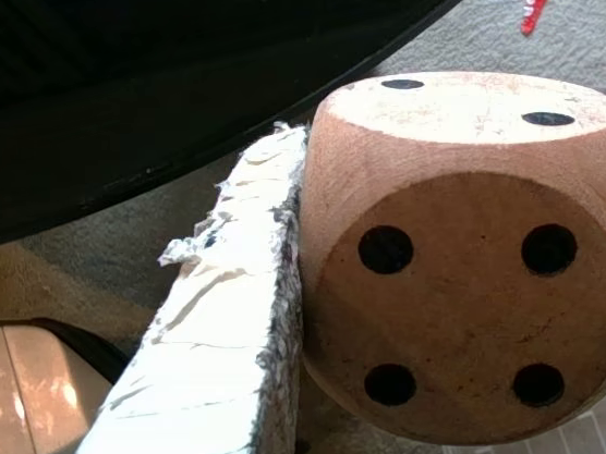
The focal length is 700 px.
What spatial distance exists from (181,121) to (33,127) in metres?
0.06

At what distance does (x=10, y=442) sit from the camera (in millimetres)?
442

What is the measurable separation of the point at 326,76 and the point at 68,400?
27.1cm

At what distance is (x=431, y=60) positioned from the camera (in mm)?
743

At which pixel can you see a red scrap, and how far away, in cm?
(533, 7), 73.6 cm

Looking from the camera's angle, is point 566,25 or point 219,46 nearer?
point 219,46

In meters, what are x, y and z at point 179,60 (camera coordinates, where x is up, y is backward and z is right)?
(0.067, -0.288, -0.049)

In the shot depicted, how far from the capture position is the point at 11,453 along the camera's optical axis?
441 mm

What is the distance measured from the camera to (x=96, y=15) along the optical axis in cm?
29.7

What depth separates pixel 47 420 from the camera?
439 mm

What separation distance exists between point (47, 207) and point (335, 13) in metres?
0.14

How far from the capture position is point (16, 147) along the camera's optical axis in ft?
0.94

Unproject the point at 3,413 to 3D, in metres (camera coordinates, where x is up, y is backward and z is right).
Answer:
(-0.110, -0.446, -0.175)

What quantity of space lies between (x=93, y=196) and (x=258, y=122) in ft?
0.23

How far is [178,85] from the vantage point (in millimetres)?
285

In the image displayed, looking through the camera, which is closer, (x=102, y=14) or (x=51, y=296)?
(x=102, y=14)

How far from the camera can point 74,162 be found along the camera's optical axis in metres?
0.28

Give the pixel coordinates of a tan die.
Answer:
(470,267)
